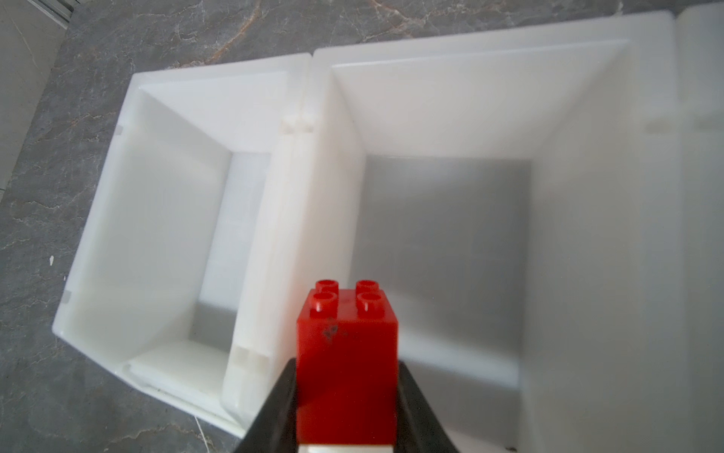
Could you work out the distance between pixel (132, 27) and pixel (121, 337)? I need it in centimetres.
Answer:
35.4 centimetres.
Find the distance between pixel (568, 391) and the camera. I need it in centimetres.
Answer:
8.7 centimetres.
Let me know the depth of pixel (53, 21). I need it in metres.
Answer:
0.401 metres.
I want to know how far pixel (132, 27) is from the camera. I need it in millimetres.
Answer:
310 millimetres.
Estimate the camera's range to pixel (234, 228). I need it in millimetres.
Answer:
203 millimetres.
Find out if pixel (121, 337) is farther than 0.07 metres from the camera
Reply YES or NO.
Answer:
YES.
